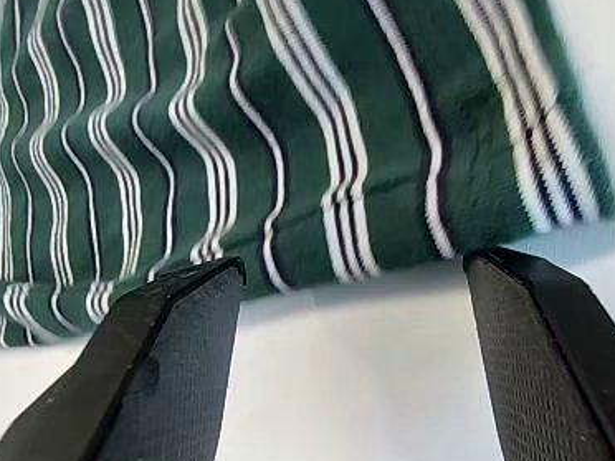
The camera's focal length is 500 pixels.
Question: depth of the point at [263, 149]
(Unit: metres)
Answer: 0.137 metres.

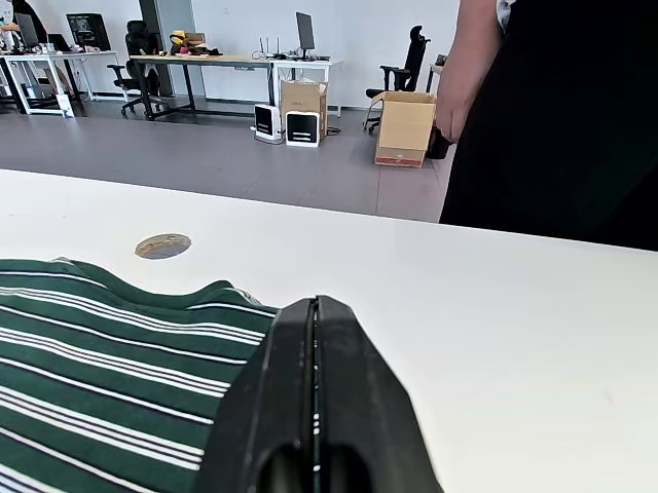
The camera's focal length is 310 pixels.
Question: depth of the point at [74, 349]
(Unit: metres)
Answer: 0.211 metres.

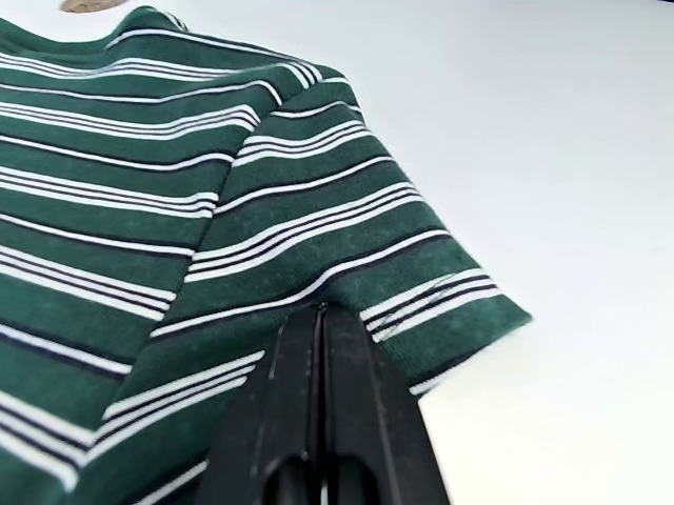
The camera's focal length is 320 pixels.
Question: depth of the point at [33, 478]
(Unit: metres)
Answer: 0.084 metres.

